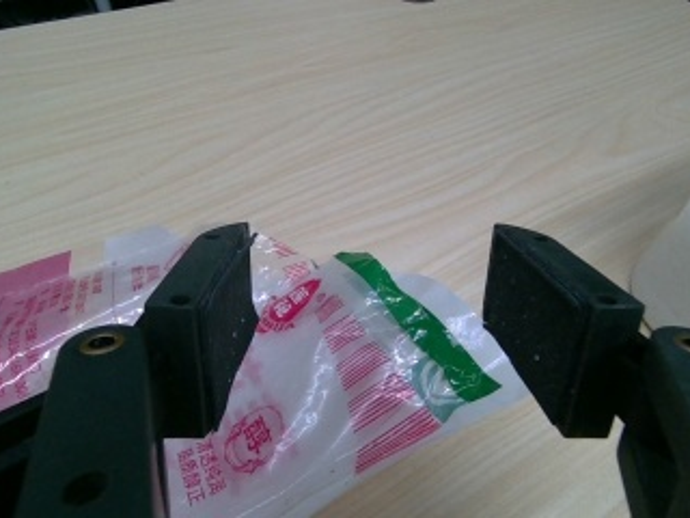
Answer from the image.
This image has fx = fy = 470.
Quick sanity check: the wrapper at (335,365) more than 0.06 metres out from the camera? yes
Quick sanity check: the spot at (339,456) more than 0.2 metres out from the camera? no
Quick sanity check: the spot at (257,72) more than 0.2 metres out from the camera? yes
